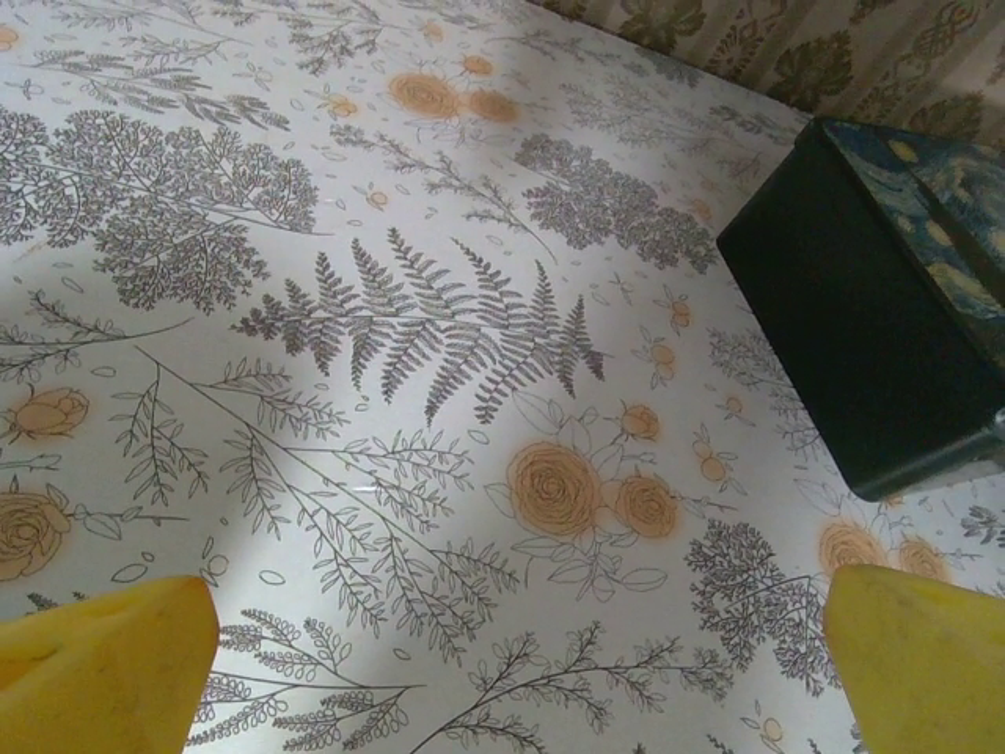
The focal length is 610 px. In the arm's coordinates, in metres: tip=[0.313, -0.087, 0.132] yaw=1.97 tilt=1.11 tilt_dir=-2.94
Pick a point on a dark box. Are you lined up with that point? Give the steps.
Dark box: at (864, 255)
Where the gripper would land if it went straight down: (384, 704)
Gap right in the picture ≈ 0.189 m
Gap up in the picture ≈ 0.180 m
Picture right, in the arm's axes = (cos(yaw), sin(yaw)) = (cos(1.97), sin(1.97)) = (-0.389, 0.921)
Picture up, in the arm's axes = (-sin(yaw), cos(yaw)) = (-0.921, -0.389)
Move = gap right × picture right + gap up × picture up = 0.189 × (-0.389, 0.921) + 0.180 × (-0.921, -0.389) = (-0.239, 0.104) m
Target = tip + move = (0.313, -0.087) + (-0.239, 0.104) = (0.074, 0.017) m
Length of the move = √((-0.239)² + 0.104²) = 0.261 m
Lined up (within 0.02 m)? 0.261 ≥ 0.02, so no
